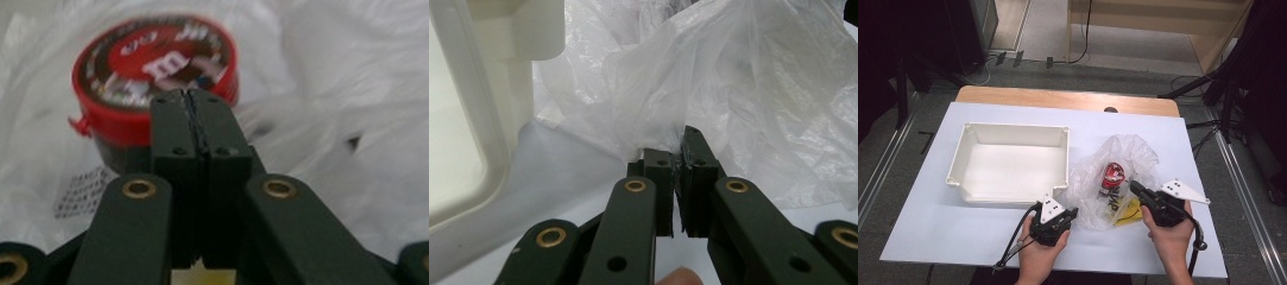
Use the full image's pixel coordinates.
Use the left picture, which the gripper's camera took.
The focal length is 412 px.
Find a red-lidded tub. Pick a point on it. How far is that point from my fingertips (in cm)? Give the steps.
Where the fingertips would meet: at (194, 134), depth ≈ 11.2 cm
Red-lidded tub: at (156, 70), depth ≈ 15.0 cm
Forward = object depth - fingertip depth = 15.0 - 11.2 = 3.8 cm
Right of the fingertips ≈ -1.1 cm
Down from the fingertips ≈ -2.1 cm
Straight-line distance = √(forward² + right² + down²) = √(3.8² + (-1.1)² + (-2.1)²) = 4.5 cm
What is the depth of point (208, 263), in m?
0.087
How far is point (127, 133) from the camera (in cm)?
14.5
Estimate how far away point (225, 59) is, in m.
0.152
